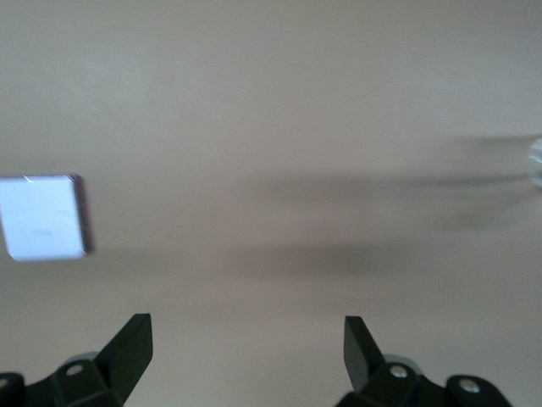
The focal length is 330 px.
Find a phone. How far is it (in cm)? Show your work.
Location: (45, 216)
Endpoints: (43, 175), (47, 259)
Apparent size = √((47 - 43)² + (259 - 175)²) = 84 px
Physical size ≈ 9.0 cm
Depth = focal length · physical size / apparent size = 330 · 9.0 / 84 = 35.4 cm
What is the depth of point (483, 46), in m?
0.322
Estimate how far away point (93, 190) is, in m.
0.343
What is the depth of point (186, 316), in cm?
37.7
